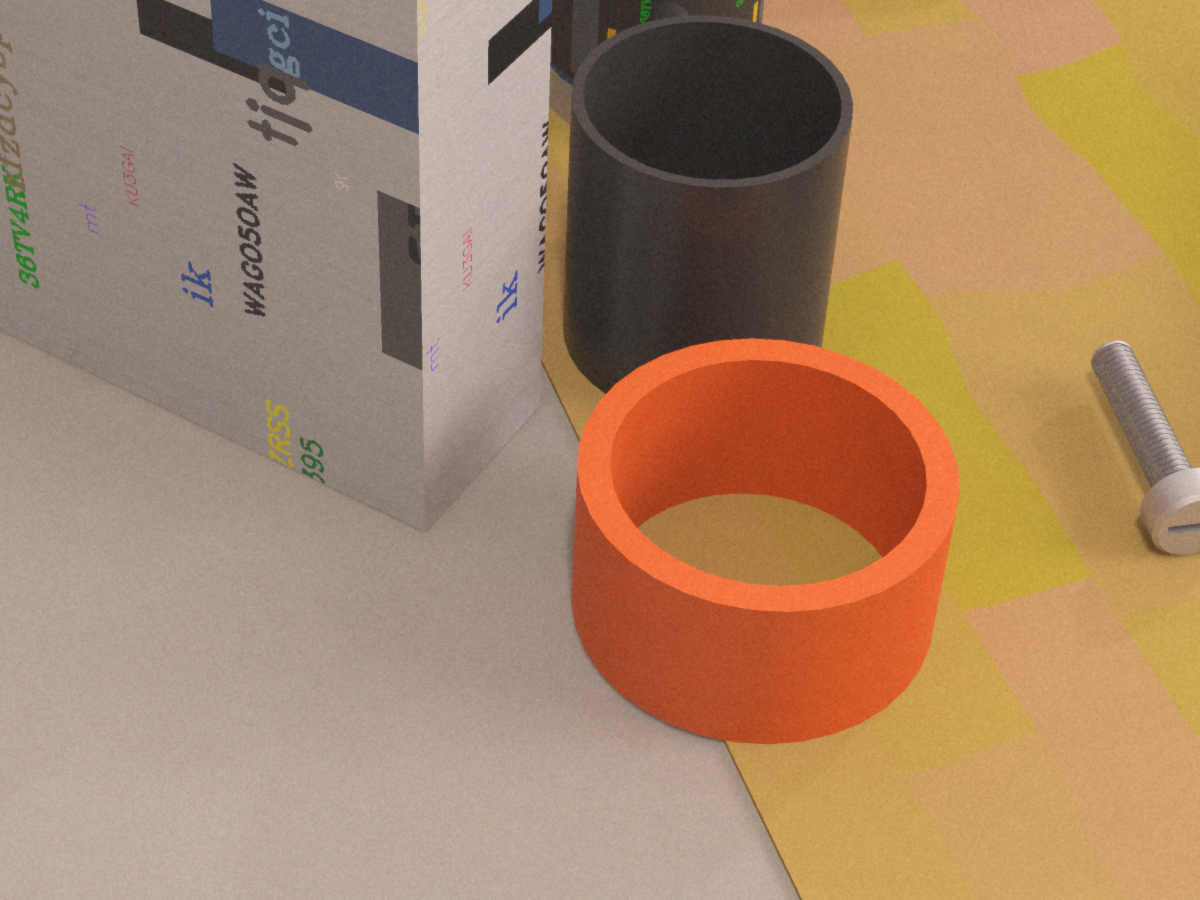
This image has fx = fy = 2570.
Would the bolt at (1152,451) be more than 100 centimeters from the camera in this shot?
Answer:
no
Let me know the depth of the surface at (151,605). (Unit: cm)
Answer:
The depth is 64.2 centimeters.
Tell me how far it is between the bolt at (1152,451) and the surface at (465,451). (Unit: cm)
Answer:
It comes to 17.9 centimeters.
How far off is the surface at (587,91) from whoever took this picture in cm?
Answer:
Close to 67.3 centimeters.
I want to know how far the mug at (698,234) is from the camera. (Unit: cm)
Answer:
Depth: 64.8 centimeters.
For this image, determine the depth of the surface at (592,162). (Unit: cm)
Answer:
Somewhere near 65.3 centimeters.
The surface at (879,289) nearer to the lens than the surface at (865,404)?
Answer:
no
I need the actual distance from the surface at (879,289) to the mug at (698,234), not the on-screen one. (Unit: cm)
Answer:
About 10.4 centimeters apart.
